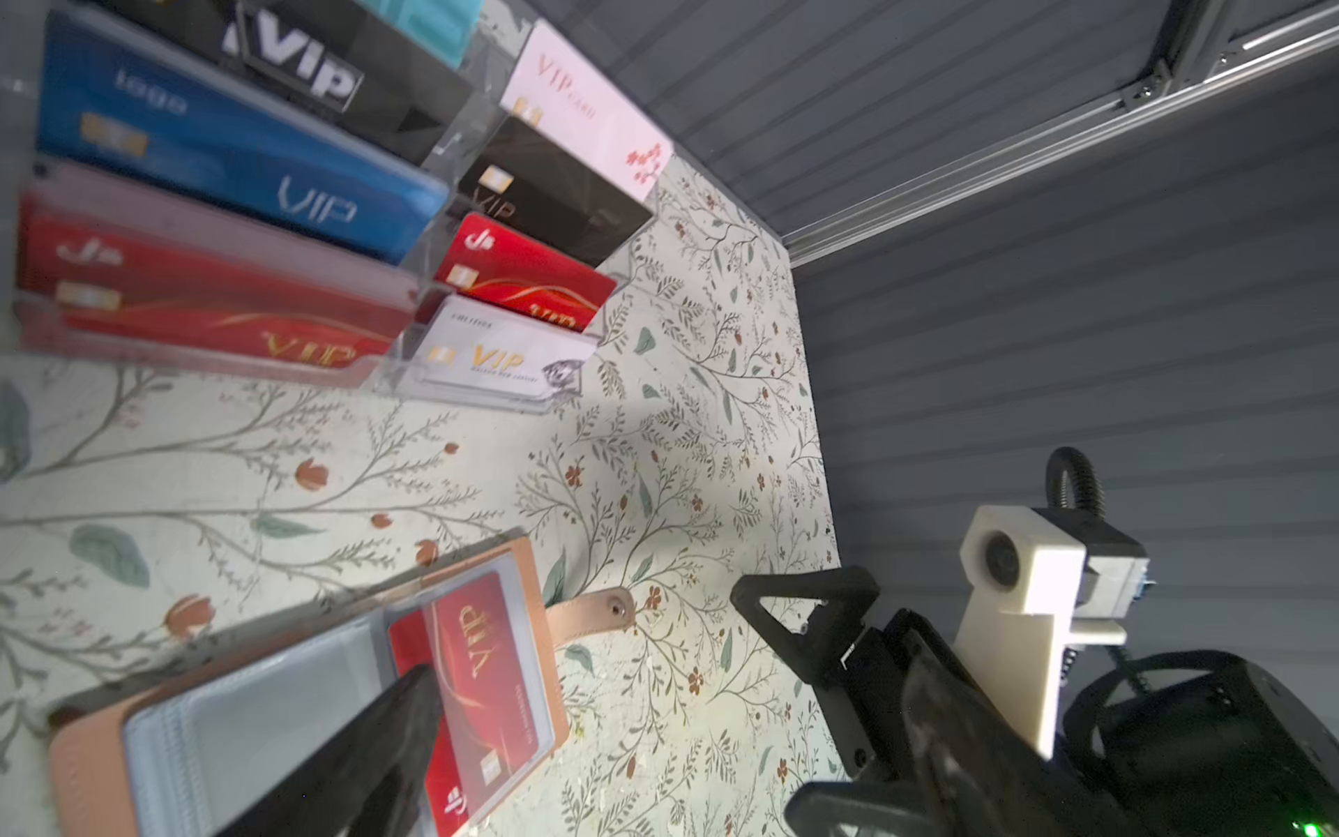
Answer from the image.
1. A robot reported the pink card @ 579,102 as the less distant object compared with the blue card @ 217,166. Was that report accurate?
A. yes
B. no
B
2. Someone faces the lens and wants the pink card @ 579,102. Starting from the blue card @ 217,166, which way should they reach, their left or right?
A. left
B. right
A
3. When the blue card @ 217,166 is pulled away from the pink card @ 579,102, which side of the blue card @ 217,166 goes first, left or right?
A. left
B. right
A
